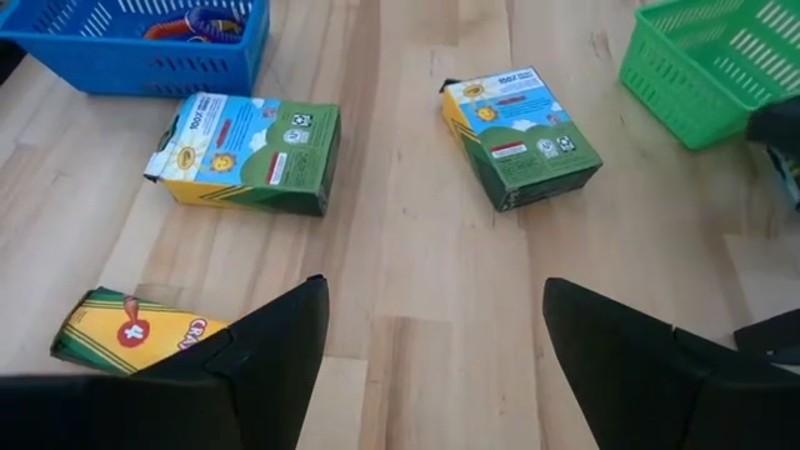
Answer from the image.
Operator: Which horizontal direction in the frame leads the blue bin at 148,74 to the green bin at 713,58?
Robot: right
Operator: left or right: which way does the box at 534,160 go to reach the blue bin at 148,74?
Robot: left
Operator: To place the box at 534,160 at the green bin at 713,58, would a person move it down or up in the picture?
Robot: up
Operator: Given a maximum jaw aperture of 9.8 centimetres, is the box at 534,160 too wide to be grasped between the jaws? Answer yes or no.
Robot: no
Operator: Which way, up or down in the image, would the blue bin at 148,74 have to slide to end up at the box at 534,160?
Robot: down
